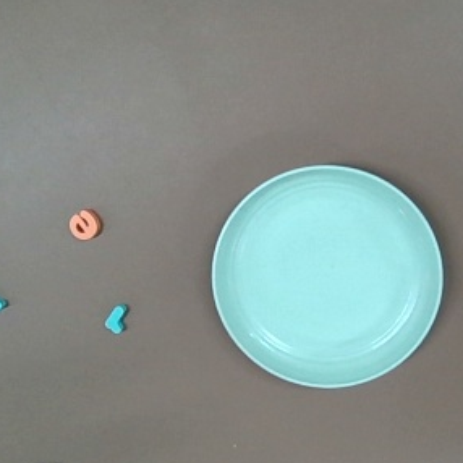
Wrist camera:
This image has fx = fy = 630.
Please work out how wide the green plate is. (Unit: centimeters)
20.0
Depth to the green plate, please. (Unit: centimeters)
56.2
